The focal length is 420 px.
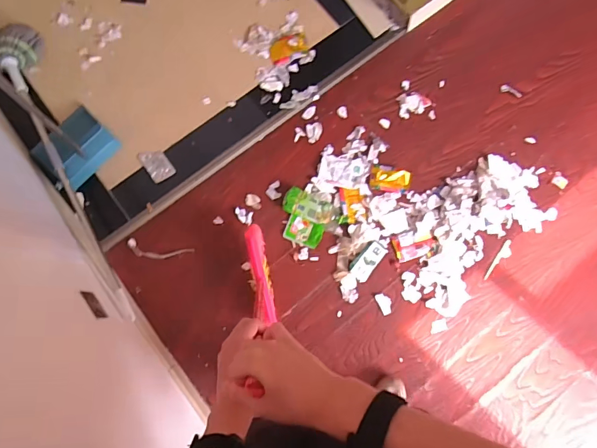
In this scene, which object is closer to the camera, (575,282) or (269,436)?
(269,436)

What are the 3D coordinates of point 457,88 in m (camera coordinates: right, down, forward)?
(0.578, -0.497, 1.588)

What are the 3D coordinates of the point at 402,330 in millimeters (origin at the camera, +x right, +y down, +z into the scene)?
(336, 349, 1402)

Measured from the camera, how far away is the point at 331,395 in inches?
15.56

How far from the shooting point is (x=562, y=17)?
1745mm

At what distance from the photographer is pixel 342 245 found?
1.419 meters

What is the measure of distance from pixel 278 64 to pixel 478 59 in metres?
0.747

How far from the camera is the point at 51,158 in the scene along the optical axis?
1281 millimetres

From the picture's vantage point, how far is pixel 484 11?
1668mm

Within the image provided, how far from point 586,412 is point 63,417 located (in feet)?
4.927

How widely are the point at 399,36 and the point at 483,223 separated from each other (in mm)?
755

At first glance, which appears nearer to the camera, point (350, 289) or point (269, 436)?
point (269, 436)

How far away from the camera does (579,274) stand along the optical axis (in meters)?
1.487

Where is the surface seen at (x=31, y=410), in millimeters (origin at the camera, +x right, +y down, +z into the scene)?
(-549, 384, 816)

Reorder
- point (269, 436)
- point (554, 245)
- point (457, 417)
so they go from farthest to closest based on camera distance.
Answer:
point (554, 245) → point (457, 417) → point (269, 436)

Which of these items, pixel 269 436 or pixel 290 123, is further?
pixel 290 123

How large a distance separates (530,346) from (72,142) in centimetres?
161.6

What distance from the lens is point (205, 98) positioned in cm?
148.6

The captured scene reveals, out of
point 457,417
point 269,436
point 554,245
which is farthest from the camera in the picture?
point 554,245

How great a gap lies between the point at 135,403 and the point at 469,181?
1.263 meters

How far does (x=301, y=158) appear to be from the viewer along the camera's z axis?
1471 mm

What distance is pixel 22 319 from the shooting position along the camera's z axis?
0.845 meters

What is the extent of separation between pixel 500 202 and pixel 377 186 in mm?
414
